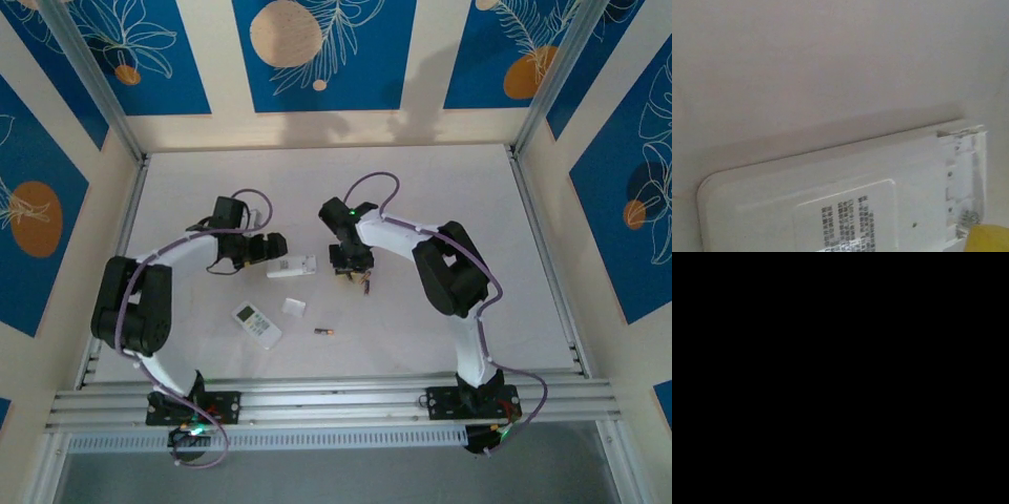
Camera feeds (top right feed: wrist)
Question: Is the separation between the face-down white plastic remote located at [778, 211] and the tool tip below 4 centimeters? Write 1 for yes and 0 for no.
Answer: 1

